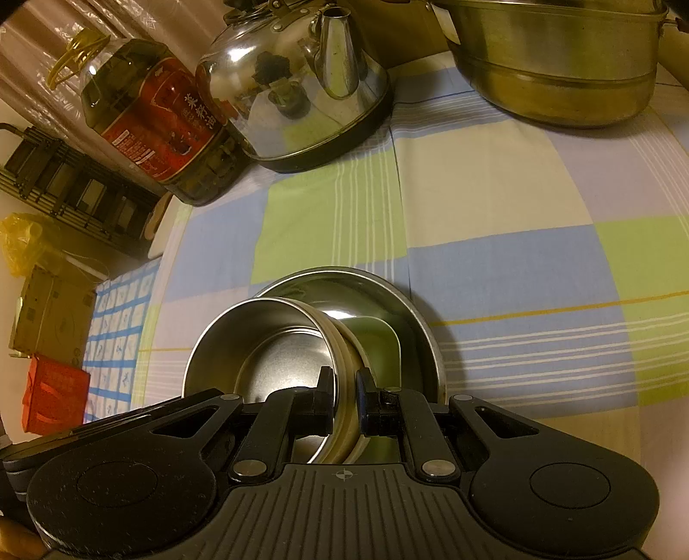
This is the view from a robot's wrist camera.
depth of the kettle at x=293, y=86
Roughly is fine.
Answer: approximately 12 in
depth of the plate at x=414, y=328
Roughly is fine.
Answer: approximately 9 in
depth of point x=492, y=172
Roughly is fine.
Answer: approximately 10 in
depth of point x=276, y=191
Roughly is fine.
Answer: approximately 16 in
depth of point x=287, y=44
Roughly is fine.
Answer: approximately 10 in
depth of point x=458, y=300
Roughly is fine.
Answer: approximately 9 in
